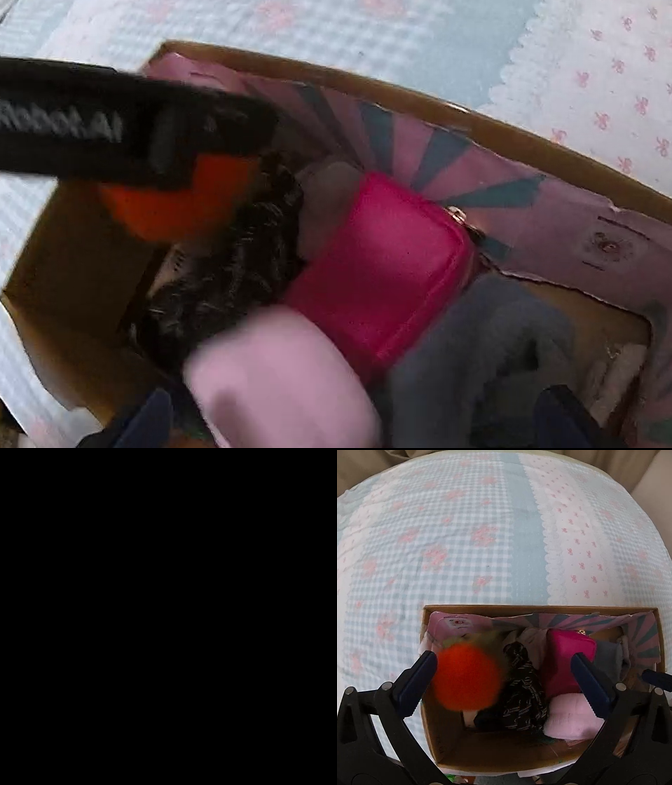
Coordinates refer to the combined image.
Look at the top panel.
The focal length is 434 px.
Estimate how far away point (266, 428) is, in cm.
12.8
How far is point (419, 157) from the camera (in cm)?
17.8
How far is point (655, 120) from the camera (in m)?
0.219
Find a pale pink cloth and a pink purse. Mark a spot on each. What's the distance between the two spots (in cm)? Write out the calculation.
Pale pink cloth: pixel (286, 406), depth ≈ 12.9 cm
Pink purse: pixel (384, 272), depth ≈ 16.4 cm
Difference in the image plane ≈ 5.3 cm
Depth difference = 16.4 - 12.9 = 3.5 cm
Distance = √(difference in the image plane² + depth difference²) = √(5.3² + 3.5²) = 6.4 cm
